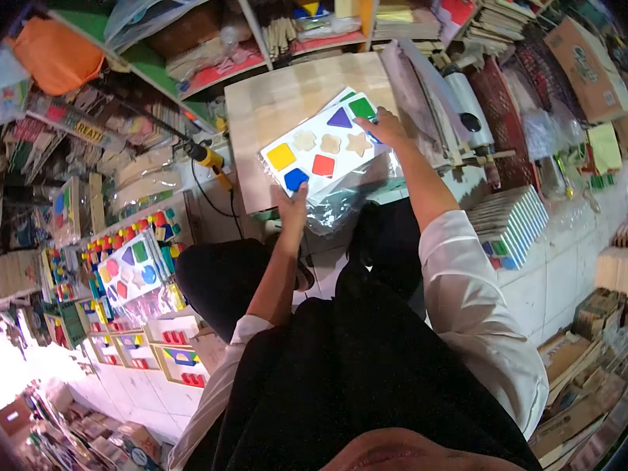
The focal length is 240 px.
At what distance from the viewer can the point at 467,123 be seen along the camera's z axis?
34.9 centimetres

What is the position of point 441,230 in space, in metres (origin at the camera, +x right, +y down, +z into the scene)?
(0.177, -0.007, 0.304)

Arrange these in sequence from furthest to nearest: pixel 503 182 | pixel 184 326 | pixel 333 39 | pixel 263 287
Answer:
1. pixel 184 326
2. pixel 503 182
3. pixel 333 39
4. pixel 263 287

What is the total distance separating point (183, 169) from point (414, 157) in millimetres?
942

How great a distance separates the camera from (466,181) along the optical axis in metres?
0.870

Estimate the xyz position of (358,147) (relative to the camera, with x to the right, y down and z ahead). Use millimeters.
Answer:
(106, -206, 537)

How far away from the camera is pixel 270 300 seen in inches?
15.79

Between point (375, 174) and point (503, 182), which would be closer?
point (375, 174)

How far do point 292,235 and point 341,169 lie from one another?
0.197m

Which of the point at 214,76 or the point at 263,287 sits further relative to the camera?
the point at 214,76

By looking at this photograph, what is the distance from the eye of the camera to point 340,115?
0.531 meters

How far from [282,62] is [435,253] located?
2.113ft

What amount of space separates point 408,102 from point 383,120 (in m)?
0.131

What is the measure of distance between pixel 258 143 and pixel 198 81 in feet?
1.009

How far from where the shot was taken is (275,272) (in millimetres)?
432

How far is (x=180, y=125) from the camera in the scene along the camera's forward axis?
2.928 ft

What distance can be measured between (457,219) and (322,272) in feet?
2.212

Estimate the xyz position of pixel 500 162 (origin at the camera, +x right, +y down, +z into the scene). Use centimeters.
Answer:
(77.1, -30.5, 74.9)

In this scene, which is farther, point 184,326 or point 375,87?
point 184,326

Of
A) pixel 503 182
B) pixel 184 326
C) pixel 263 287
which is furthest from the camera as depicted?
pixel 184 326

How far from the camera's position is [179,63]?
0.474 m

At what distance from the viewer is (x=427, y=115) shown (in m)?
0.495

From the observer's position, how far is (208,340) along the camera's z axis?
81.1cm
